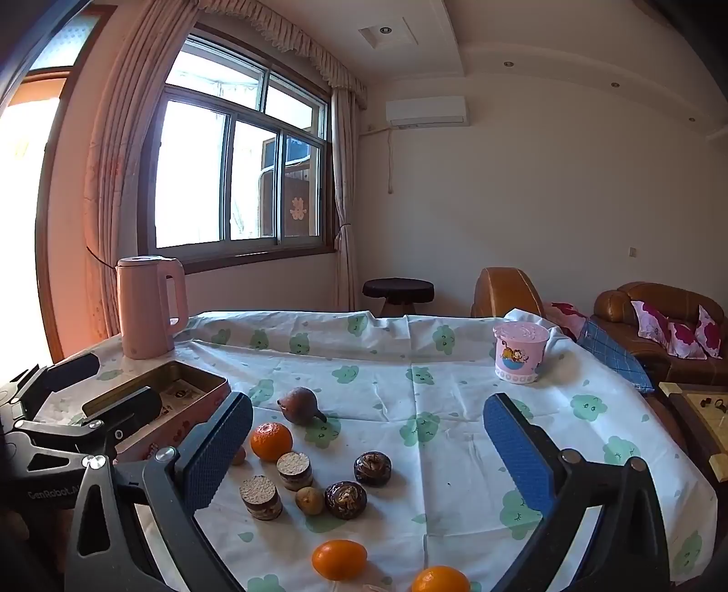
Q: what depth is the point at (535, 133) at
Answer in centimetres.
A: 182.7 centimetres
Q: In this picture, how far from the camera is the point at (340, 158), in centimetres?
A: 221.4 centimetres
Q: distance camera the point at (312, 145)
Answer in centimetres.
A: 213.9 centimetres
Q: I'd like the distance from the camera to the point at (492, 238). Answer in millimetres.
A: 2275 millimetres
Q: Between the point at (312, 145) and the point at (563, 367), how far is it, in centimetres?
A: 251.2 centimetres
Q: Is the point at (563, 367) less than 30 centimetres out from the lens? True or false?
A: False
